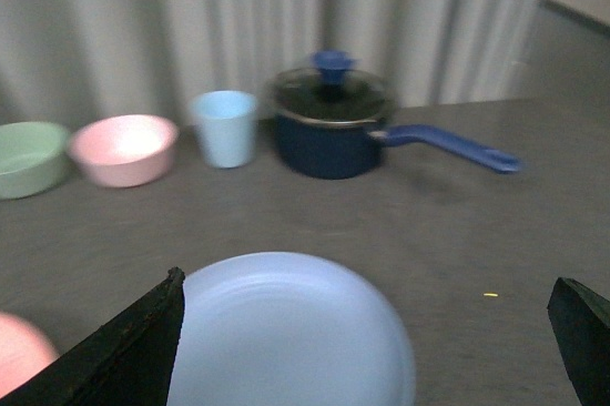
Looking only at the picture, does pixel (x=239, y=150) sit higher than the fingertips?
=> Yes
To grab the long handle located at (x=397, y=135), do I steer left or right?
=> Right
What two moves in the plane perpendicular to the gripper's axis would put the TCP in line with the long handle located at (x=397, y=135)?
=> Right by 7.3cm / down by 13.6cm
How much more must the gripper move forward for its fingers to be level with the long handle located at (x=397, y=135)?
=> 40.9cm
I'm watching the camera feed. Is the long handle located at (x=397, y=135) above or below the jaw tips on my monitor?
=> Above
